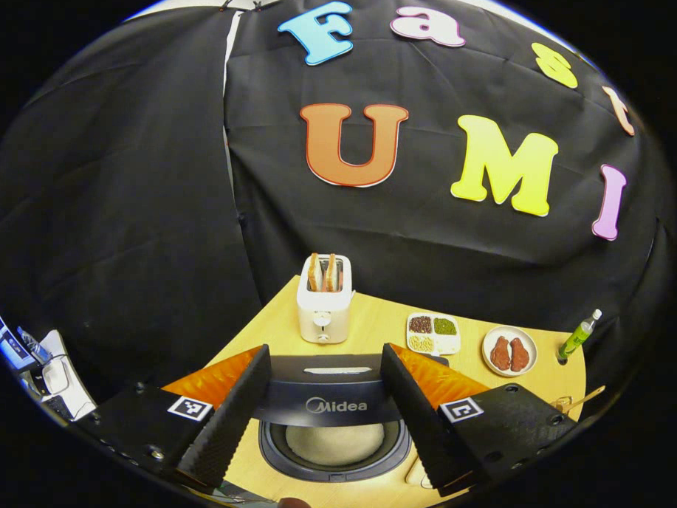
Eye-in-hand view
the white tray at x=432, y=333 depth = 0.561 m
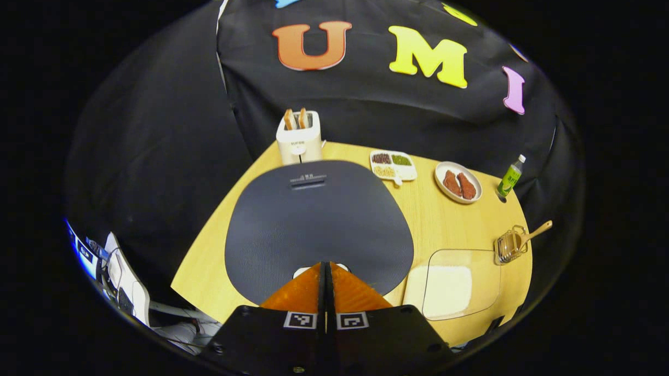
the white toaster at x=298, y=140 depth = 0.411 m
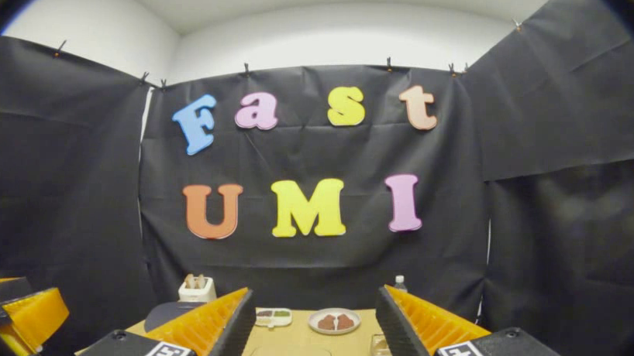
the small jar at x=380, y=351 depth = 0.496 m
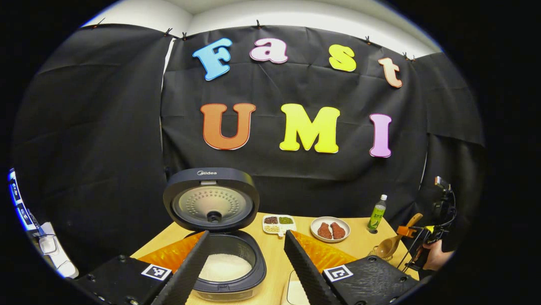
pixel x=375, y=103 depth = 0.776 m
